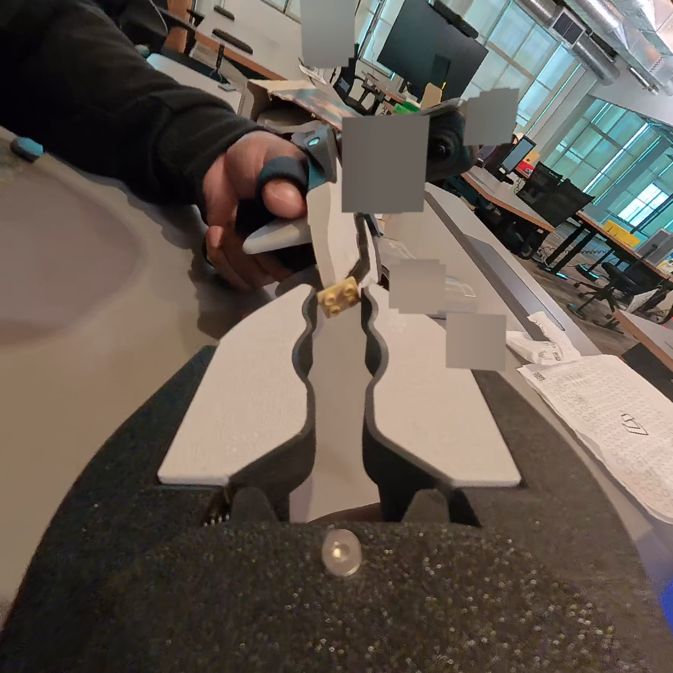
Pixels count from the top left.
Q: Tell me how far into the scene the point at (x=598, y=337) sits, measured from the camera. In centimeters, please. Digits only.
A: 352.1
Q: what is distance of the grey table at (x=40, y=303) to the camera
In centimeters, please. Digits only.
A: 19.1
Q: Which is at a greater distance from the camera, the point at (x=442, y=437) or the small tan studded plate at (x=337, y=297)?
A: small tan studded plate at (x=337, y=297)
Q: What is the true 3D distance from the grey table at (x=40, y=303) to the small tan studded plate at (x=337, y=297)? In centimeters, please. Digits only.
A: 17.2
Q: Along the viewing direction, how far away is the point at (x=132, y=304)? In centimeters, please. Digits only.
A: 21.7
Q: need distance the point at (x=598, y=337) to the point at (x=442, y=437)
In centimeters, please. Digits only.
A: 436.4
